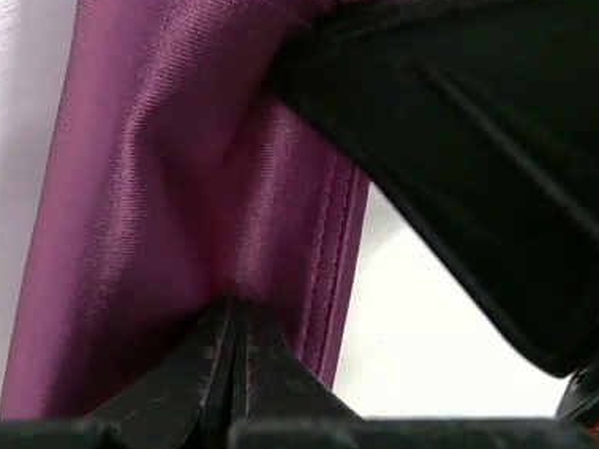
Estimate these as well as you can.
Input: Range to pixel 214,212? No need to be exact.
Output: Pixel 214,212 sits about 0.13 m away.
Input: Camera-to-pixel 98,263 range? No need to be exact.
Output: 0.11 m or so.
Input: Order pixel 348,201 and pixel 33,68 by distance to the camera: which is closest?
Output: Should be pixel 33,68.
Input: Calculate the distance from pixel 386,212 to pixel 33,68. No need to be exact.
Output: It's about 0.10 m.
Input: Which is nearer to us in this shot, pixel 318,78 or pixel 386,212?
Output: I'd say pixel 318,78.
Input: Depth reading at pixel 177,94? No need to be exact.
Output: Close to 0.11 m.
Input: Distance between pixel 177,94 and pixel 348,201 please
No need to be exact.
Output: Roughly 0.05 m.
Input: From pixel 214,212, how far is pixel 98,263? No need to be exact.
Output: approx 0.03 m
